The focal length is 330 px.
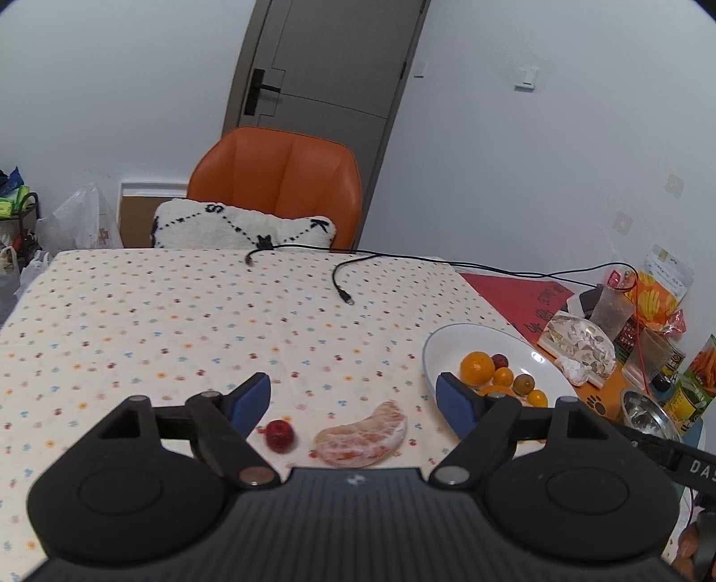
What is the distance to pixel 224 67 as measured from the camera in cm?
118.9

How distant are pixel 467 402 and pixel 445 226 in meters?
1.329

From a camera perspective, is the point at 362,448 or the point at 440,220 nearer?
the point at 362,448

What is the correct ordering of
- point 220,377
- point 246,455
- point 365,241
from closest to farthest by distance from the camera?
point 246,455 < point 220,377 < point 365,241

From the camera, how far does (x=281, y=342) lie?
343mm

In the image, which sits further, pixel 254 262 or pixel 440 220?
pixel 440 220

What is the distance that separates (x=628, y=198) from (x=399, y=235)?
1.126 m

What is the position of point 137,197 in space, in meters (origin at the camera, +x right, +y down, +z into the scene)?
(-1.026, -0.478, 1.272)

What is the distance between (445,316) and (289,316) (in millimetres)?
235

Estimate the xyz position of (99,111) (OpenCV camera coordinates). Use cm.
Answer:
(-120.1, -87.9, 101.7)

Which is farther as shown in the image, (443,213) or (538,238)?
(443,213)

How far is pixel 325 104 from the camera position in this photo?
1486 millimetres

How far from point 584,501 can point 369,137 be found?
1.880 meters

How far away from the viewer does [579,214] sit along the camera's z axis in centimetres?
80.6

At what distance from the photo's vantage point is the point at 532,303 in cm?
64.4

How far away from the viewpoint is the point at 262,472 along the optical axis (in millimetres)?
61

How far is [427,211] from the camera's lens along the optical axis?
57.28 inches

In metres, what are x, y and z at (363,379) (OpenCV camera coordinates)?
(0.008, 0.080, 0.326)

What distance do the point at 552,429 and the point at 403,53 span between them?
1.957 meters

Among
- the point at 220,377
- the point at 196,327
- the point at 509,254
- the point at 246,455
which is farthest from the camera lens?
the point at 509,254

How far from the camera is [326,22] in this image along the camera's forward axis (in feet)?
3.977

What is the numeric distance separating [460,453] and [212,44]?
172.8 cm

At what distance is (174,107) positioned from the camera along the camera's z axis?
1.197 m
